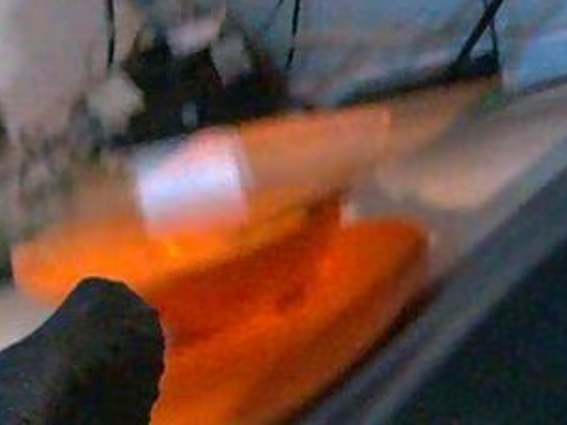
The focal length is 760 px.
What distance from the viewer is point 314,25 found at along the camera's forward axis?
0.715m

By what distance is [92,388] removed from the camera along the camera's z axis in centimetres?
8.0

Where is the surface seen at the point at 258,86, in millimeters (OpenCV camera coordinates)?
(-23, -124, 765)

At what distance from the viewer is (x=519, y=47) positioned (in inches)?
21.65

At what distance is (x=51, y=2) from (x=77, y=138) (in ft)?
0.499

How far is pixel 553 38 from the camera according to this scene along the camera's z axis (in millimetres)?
529

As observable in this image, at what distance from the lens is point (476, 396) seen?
0.971ft

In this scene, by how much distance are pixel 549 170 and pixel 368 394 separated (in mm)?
196

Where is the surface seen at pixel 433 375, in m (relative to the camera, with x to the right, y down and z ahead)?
(0.059, 0.065, 0.287)

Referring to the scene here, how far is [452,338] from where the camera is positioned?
0.299 meters

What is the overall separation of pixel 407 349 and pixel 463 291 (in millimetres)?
44

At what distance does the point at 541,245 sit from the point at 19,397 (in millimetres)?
303

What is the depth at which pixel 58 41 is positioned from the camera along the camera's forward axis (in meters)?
0.875

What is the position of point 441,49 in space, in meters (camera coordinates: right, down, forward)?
(0.127, -0.130, 0.601)

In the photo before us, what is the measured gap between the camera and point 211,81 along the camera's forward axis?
29.08 inches

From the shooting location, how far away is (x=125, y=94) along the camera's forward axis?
770 mm

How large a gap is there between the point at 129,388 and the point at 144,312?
1.2cm

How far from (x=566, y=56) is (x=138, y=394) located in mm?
499
